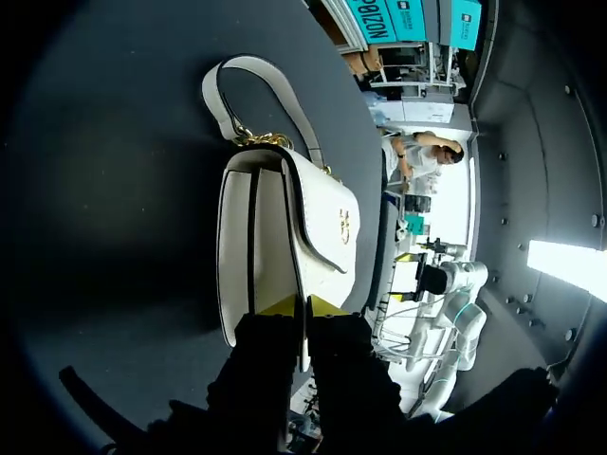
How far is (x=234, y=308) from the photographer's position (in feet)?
0.433

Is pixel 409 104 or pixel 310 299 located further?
pixel 409 104

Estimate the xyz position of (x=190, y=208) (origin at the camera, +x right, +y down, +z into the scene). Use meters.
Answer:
(-0.075, -0.012, 0.118)

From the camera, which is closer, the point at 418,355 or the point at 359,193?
the point at 359,193

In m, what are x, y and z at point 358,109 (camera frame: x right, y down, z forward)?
(0.146, -0.305, 0.449)

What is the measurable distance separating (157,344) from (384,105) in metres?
4.767

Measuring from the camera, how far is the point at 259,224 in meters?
0.119

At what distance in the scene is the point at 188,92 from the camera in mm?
97

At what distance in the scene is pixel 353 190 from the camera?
42.8 cm

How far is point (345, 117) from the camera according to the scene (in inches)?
14.21

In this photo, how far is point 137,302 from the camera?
8.4 cm

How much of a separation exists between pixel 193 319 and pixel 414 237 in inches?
190.14

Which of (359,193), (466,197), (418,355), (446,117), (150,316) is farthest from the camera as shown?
(466,197)

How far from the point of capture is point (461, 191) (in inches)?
141.37

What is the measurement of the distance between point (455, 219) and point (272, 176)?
16.487 feet

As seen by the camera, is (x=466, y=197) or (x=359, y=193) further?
(x=466, y=197)

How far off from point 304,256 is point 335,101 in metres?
0.314

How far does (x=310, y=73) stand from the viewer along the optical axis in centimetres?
22.9

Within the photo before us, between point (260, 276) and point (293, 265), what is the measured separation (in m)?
0.026

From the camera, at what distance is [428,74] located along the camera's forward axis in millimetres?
2271

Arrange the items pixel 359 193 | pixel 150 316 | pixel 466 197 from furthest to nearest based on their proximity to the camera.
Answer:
pixel 466 197
pixel 359 193
pixel 150 316

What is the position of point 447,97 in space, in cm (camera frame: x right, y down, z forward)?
(282.7, -252.7, 255.6)

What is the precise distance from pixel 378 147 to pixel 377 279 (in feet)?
2.611
